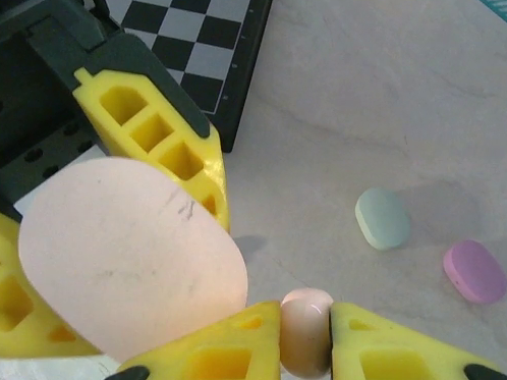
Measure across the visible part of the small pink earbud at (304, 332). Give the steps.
Actual span ≈ 1.9 cm
Edges: (302, 377), (308, 287)
Span in pixels = √((308 - 302)² + (377 - 287)²) = 90 px
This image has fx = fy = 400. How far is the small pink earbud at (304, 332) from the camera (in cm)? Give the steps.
Distance from the camera = focal length · actual span / span in pixels = 400 · 1.9 / 90 = 8.4 cm
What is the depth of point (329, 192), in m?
0.402
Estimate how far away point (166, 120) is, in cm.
11.8
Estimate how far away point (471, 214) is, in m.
0.411
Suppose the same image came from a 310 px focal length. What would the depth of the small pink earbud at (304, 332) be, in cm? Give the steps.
Distance from the camera = focal length · actual span / span in pixels = 310 · 1.9 / 90 = 6.5 cm
